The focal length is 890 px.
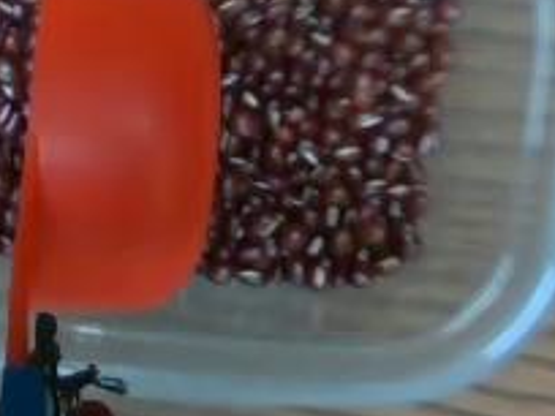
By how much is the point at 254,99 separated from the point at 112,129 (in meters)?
0.098

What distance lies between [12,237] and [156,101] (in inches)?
3.17

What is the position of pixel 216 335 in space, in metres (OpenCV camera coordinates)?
(-0.015, 0.029, 0.210)

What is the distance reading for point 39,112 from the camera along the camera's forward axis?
0.396 ft

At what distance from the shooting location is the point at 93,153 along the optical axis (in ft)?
0.404

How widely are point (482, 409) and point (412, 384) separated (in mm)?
95

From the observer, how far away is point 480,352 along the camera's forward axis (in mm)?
189

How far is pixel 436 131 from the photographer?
22.3 centimetres

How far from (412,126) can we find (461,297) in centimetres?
4.6

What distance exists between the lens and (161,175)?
12.8cm

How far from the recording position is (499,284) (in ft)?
0.634

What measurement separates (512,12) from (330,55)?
41 millimetres

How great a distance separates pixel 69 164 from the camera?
122 millimetres

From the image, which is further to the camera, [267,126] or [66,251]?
[267,126]

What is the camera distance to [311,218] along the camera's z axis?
0.223 meters

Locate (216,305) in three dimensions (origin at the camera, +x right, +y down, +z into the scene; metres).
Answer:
(-0.015, 0.023, 0.216)

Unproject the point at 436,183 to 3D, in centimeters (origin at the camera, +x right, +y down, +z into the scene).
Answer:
(3.6, -0.6, 22.3)

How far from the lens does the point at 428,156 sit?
0.740 feet

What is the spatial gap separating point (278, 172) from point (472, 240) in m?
0.046
